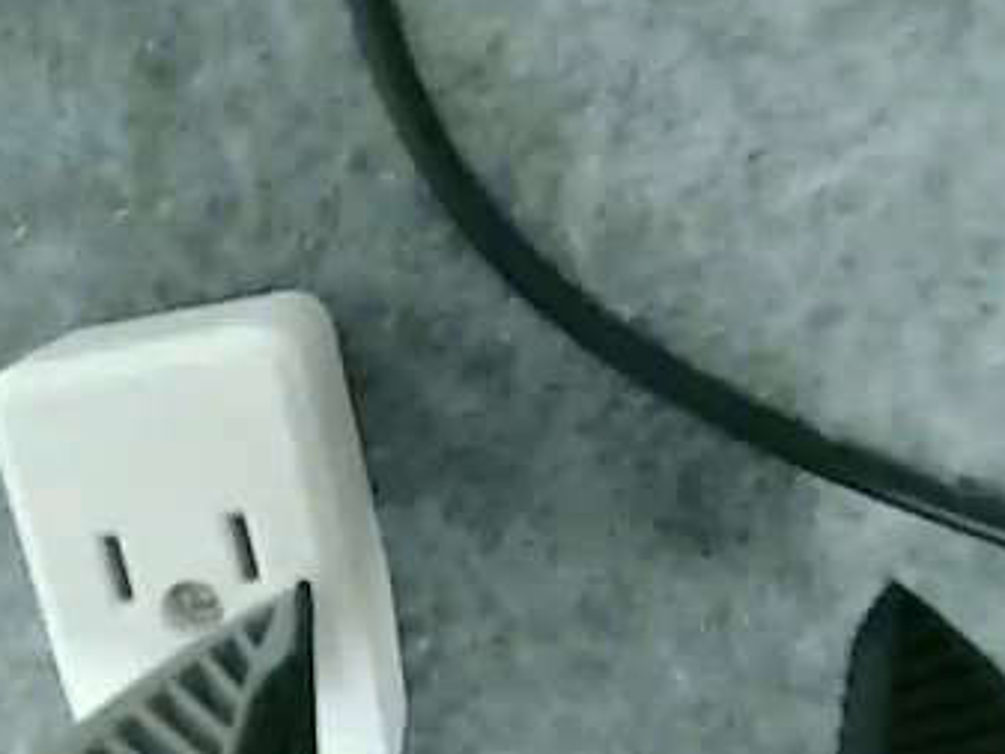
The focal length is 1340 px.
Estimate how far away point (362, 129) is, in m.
0.13
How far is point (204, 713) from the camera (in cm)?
10.4
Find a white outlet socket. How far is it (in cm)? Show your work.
Location: (189, 514)
Endpoints: (51, 640), (386, 564)
Size in the image = sqrt((386 - 51)^2 + (640 - 564)^2) = 344 px
Actual size ≈ 3.4 cm
Depth = focal length * actual size / size in the image = 1340 * 3.4 / 344 = 13.2 cm
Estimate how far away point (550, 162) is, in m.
0.13
